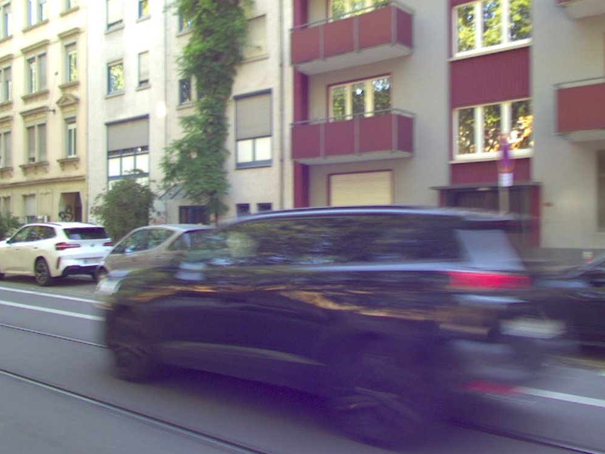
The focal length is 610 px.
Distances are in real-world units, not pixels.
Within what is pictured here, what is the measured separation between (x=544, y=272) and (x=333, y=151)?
553 inches

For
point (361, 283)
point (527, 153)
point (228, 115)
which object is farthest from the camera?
point (228, 115)

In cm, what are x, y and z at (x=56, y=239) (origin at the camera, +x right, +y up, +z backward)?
(-644, -32, -1567)

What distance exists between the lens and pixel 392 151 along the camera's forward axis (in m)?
16.8

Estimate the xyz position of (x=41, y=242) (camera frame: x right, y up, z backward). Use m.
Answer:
(-6.96, -0.39, -15.95)

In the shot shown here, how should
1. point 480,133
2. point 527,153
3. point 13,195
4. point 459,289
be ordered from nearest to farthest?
point 459,289 < point 527,153 < point 480,133 < point 13,195

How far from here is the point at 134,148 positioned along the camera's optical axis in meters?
24.6

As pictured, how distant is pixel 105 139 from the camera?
2577 cm

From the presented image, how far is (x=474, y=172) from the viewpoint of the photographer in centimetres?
1632

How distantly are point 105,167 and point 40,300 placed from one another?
46.0 feet

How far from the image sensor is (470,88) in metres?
16.3

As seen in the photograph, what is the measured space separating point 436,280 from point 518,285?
1.63 ft

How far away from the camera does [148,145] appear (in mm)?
23850

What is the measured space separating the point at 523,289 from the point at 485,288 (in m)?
0.29

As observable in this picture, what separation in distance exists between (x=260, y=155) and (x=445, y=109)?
6.49 metres

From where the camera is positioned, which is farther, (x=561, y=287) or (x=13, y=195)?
(x=13, y=195)

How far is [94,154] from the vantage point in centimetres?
2631

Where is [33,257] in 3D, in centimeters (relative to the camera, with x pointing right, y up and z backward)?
(-719, -79, -1600)

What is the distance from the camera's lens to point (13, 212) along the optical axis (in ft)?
96.0

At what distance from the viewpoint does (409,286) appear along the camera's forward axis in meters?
4.06

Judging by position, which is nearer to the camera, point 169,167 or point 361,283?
point 361,283

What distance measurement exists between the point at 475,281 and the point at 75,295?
11969mm
